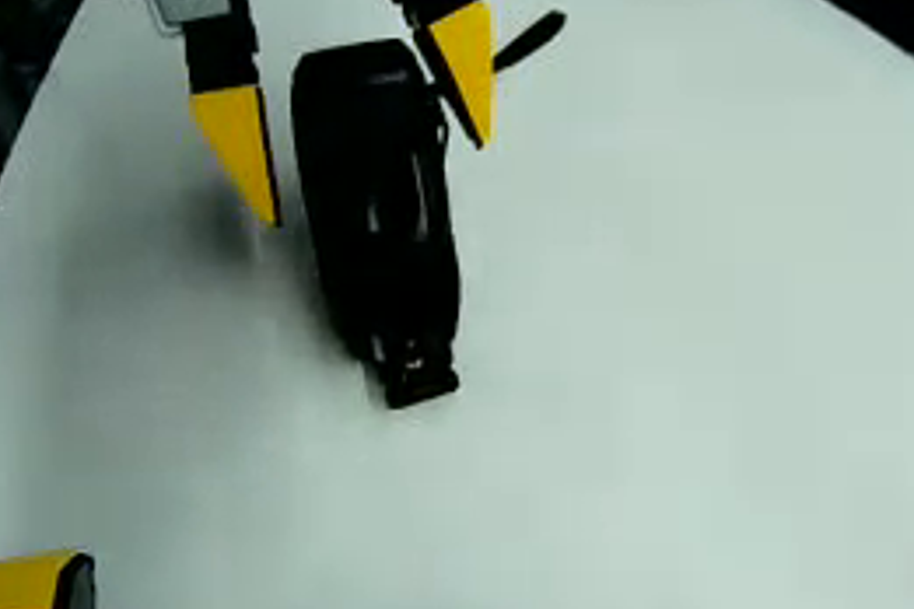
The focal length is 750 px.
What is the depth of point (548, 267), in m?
0.267
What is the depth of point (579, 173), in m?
0.304
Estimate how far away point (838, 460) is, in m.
0.205
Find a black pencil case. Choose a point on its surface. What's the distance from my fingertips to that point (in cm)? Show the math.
Where the fingertips would meet: pixel (539, 537), depth ~ 12.5 cm
Black pencil case: pixel (376, 204), depth ~ 22.0 cm
Forward = object depth - fingertip depth = 22.0 - 12.5 = 9.5 cm
Right of the fingertips ~ -4.6 cm
Down from the fingertips ~ -6.0 cm
Straight-line distance = sqrt(forward**2 + right**2 + down**2) = sqrt(9.5**2 + (-4.6)**2 + (-6.0)**2) = 12.1 cm
